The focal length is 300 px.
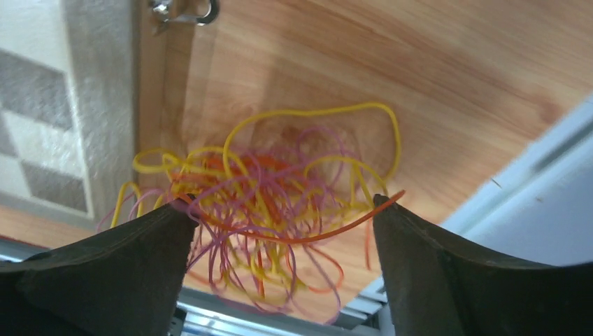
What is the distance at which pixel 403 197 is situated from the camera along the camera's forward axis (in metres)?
0.162

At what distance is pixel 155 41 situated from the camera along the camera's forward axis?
11.1 centimetres

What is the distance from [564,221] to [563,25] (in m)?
0.146

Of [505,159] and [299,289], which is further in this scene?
[299,289]

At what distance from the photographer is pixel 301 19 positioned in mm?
109

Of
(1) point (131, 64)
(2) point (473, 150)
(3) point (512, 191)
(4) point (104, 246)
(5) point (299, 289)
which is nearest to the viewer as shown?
(4) point (104, 246)

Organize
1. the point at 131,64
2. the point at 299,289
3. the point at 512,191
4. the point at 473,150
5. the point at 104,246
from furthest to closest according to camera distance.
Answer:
the point at 299,289, the point at 512,191, the point at 473,150, the point at 131,64, the point at 104,246

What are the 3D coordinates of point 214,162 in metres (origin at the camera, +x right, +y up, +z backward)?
(-0.040, 0.002, -0.153)

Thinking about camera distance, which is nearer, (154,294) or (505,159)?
(154,294)

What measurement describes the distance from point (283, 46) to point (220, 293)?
232 millimetres

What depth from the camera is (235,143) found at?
0.497 feet

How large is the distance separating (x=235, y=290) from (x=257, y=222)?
140 millimetres

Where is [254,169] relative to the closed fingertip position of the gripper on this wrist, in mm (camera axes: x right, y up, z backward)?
(-13, 16, 2)

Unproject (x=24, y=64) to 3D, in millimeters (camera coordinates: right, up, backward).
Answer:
(-99, 38, -109)

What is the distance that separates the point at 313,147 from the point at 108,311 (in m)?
0.103

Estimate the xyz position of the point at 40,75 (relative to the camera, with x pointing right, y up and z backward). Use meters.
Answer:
(-0.095, 0.034, -0.112)

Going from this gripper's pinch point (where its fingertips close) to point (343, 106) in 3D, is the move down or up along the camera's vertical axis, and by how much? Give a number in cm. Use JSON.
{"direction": "up", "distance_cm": 4.4}

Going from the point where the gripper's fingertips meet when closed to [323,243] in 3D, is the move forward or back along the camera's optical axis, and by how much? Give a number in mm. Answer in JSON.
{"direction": "forward", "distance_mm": 50}

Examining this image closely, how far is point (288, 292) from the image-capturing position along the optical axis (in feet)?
0.814

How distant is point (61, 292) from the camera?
6.1 centimetres

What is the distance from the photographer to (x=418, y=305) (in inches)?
3.34

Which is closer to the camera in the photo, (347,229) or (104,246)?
(104,246)

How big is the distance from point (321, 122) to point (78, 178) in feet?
0.407

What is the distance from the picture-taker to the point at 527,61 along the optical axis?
109mm

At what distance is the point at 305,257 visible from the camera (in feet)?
0.704

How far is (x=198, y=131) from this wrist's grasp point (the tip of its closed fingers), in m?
0.054
